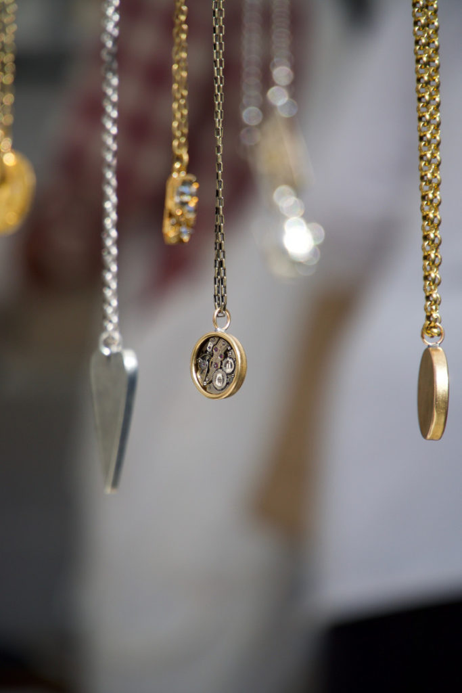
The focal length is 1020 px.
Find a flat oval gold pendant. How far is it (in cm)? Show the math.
Pixel: (433, 393)
Edge pixels: (431, 439), (433, 346)
Span in the image = √((433 − 431)² + (439 − 346)²) = 93 px
True span ≈ 1.6 cm
Depth = focal length × true span ÷ span in the image = 1020 × 1.6 ÷ 93 = 17.5 cm
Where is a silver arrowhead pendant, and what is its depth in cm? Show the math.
Pixel: (112, 408)
Edge pixels: (109, 493), (113, 352)
Span in the image = √((113 − 109)² + (493 − 352)²) = 141 px
True span ≈ 2.9 cm
Depth = focal length × true span ÷ span in the image = 1020 × 2.9 ÷ 141 = 21.0 cm
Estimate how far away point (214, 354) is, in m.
0.194
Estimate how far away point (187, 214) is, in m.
0.210
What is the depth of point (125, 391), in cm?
21.2
